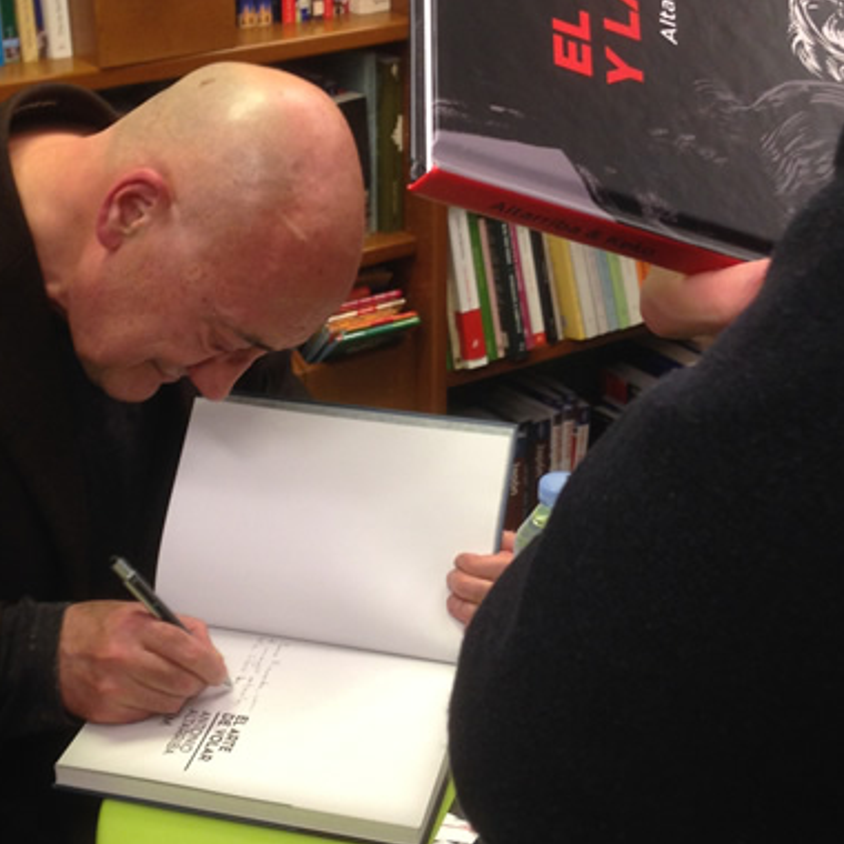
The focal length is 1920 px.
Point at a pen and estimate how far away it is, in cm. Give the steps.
Pixel: (145, 591)
Opposite edges: (112, 556), (185, 631)
Span in pixels = √((185 - 112)² + (631 - 556)²) = 105 px
Actual span ≈ 8.3 cm
Distance = focal length · actual span / span in pixels = 1920 · 8.3 / 105 = 151.8 cm
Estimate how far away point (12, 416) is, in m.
1.650
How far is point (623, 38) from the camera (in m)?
1.022
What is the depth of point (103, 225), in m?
1.652
